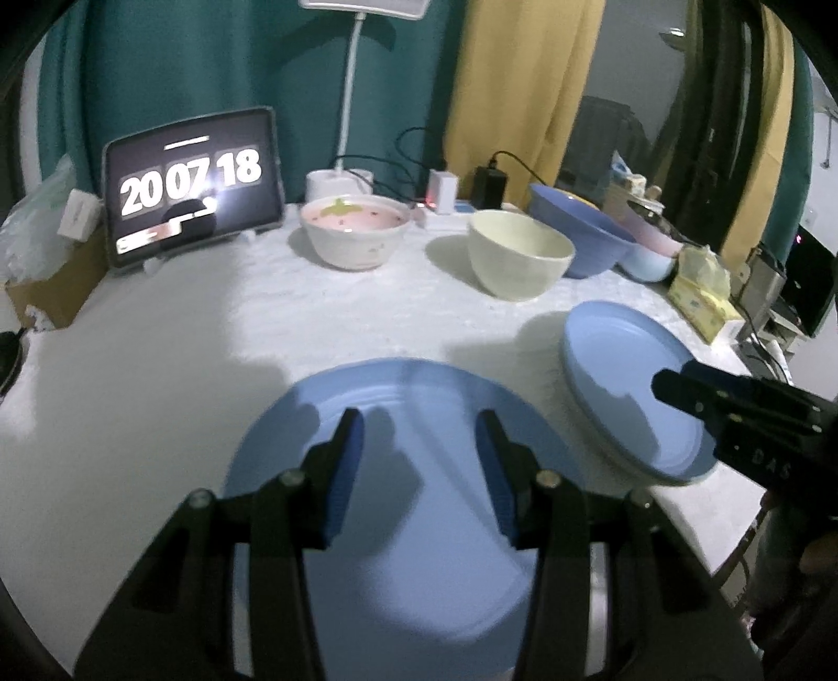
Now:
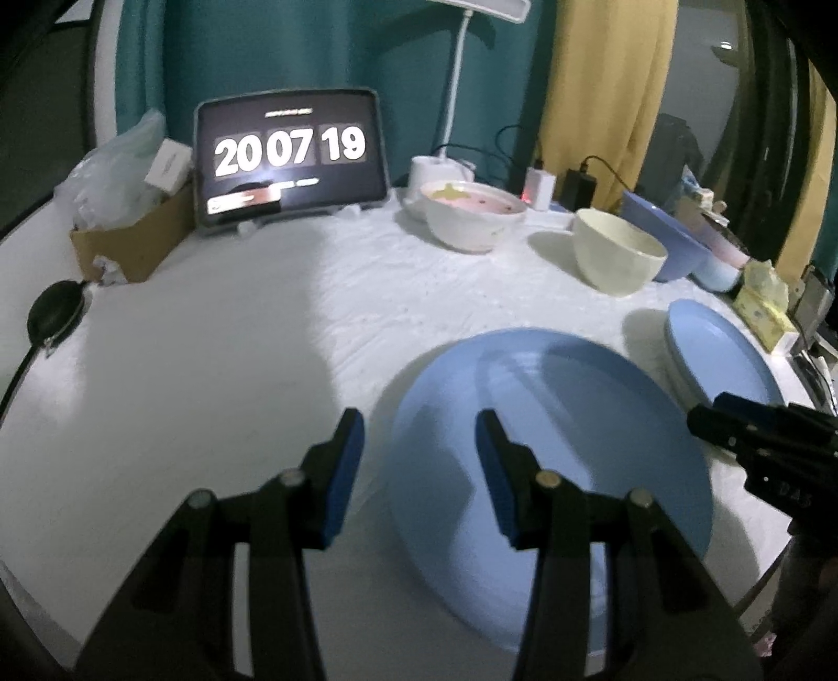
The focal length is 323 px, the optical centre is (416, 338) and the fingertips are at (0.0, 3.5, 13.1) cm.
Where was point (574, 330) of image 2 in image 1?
[450, 349]
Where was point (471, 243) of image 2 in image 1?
[352, 262]
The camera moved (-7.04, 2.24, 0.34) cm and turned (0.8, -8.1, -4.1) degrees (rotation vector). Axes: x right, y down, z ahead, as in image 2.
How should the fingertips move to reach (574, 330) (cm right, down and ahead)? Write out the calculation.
In image 1: (450, 349)
Lens distortion: too large to triangulate
Depth ≈ 25.5 cm
Right of the camera ≈ 13.7 cm
Down from the camera ≈ -0.7 cm
From the fingertips = (right, down, depth) - fingertips = (13.7, -0.7, 25.5) - (0.0, 3.5, 13.1) = (13.7, -4.2, 12.4) cm
Would closing now pinch that exact spot? no
